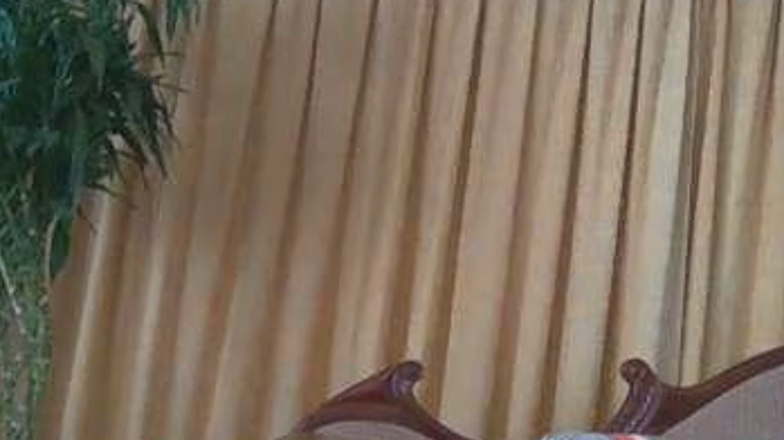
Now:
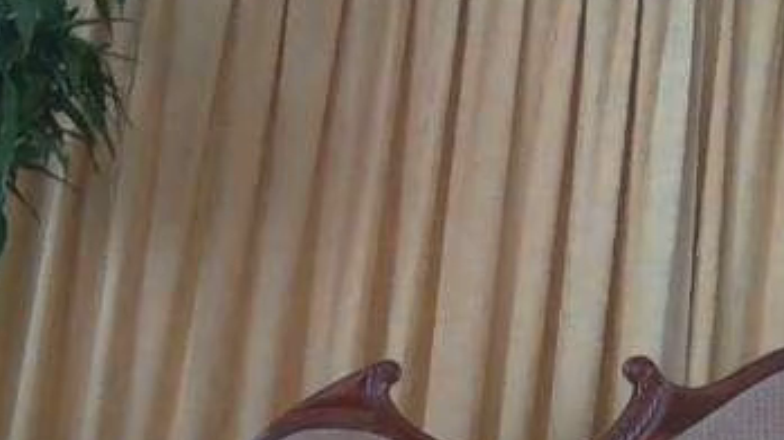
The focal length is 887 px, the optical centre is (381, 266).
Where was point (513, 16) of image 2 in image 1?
[523, 48]
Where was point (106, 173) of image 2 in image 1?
[154, 190]
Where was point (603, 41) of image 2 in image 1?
[605, 71]
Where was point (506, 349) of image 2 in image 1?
[515, 351]
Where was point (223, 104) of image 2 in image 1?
[258, 126]
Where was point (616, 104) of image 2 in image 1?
[617, 129]
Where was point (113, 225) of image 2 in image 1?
[157, 236]
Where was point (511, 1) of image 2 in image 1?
[521, 34]
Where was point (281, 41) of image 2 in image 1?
[312, 69]
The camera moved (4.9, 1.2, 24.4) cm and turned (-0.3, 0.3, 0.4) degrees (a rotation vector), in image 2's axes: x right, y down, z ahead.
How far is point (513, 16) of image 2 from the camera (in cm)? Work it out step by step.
In image 1: (523, 48)
Lens distortion: small
Corrected for the turn = (523, 48) rotated by (0.3, -0.3, -0.4) degrees = (517, 42)
Shift in y = 42 − 16 = 26 px
Pixels from centre = 42 − 266 = -224 px
Depth = (focal length × move down − pixels from centre × move ahead) / shift = (887 × 1.2 − (-224) × 24.4) / 26 = (1064.4 − (-5465.6)) / 26 = 6530 / 26 = 251.2 cm
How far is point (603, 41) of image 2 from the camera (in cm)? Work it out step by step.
In image 1: (605, 71)
Lens distortion: small
Corrected for the turn = (605, 71) rotated by (0.3, -0.3, -0.4) degrees = (599, 65)
Shift in y = 65 − 41 = 24 px
Pixels from centre = 65 − 266 = -201 px
Depth = (focal length × move down − pixels from centre × move ahead) / shift = (887 × 1.2 − (-201) × 24.4) / 24 = (1064.4 − (-4904.4)) / 24 = 5968.8 / 24 = 248.7 cm
